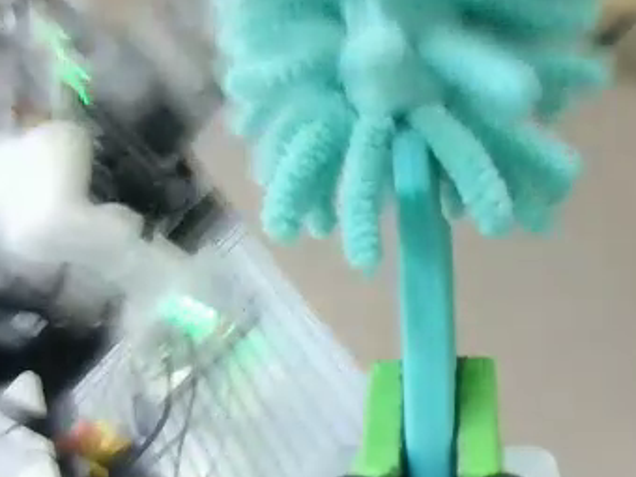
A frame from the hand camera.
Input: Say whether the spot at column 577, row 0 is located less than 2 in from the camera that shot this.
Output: no
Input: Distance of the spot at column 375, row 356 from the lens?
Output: ~27.6 in
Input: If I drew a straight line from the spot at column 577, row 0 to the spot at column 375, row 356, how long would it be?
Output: ~24.4 in
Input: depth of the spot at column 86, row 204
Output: ~37.8 in
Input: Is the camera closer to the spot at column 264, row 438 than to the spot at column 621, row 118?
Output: no
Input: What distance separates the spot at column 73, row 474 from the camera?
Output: ~40.4 in
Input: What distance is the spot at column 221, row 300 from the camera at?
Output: ~44.5 in
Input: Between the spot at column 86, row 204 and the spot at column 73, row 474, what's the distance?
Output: ~17.4 in
